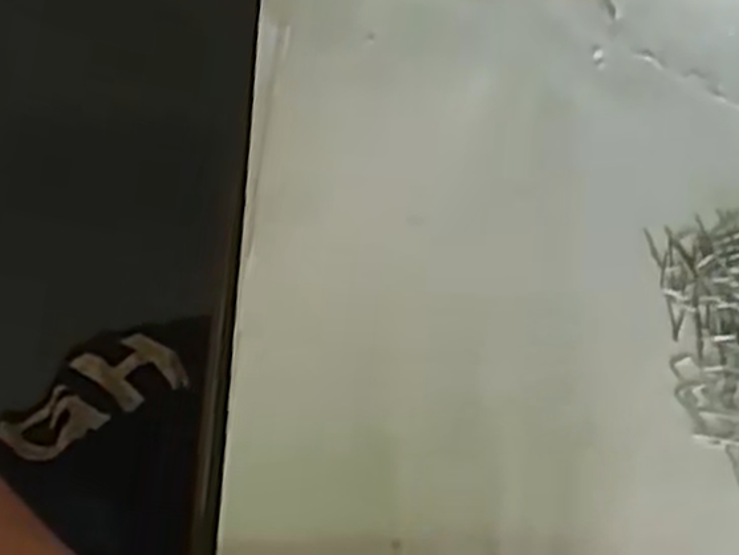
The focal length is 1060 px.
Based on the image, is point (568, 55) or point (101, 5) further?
point (101, 5)

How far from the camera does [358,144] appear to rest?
1.139 feet

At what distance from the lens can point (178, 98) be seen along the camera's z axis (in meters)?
1.192

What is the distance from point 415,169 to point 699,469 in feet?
0.417

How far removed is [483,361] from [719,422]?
0.072 metres

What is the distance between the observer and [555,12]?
37.3cm

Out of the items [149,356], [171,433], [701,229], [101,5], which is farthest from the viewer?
[101,5]

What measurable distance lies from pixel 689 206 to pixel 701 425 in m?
0.074

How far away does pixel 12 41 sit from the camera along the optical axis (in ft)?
4.024

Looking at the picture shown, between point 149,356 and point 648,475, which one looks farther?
point 149,356

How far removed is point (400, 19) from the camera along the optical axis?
37.7 centimetres

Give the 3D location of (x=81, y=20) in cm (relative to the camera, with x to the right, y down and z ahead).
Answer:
(-32.8, -29.4, 121.2)

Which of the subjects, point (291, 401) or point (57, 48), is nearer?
point (291, 401)

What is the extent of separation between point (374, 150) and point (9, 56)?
39.61 inches

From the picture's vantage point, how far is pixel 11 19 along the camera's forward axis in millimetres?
1195

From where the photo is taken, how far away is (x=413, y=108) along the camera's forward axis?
1.170 ft

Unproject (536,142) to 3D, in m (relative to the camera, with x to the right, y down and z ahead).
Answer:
(0.057, -0.046, 0.353)

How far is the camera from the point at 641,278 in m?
0.330

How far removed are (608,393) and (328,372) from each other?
3.29 inches

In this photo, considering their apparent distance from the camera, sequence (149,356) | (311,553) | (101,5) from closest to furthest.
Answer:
(311,553) → (149,356) → (101,5)

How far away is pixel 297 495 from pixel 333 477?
0.011 meters

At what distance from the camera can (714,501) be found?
300 millimetres

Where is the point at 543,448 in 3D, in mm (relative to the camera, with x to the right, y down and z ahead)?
(50, 49, 308)
